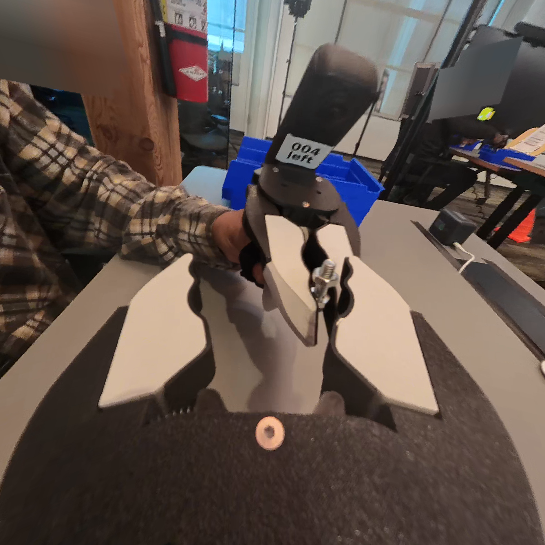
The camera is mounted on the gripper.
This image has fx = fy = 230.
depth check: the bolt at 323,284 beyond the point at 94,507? Yes.
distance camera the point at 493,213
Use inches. 81.4 in.
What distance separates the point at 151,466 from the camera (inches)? Depth: 1.7 in.
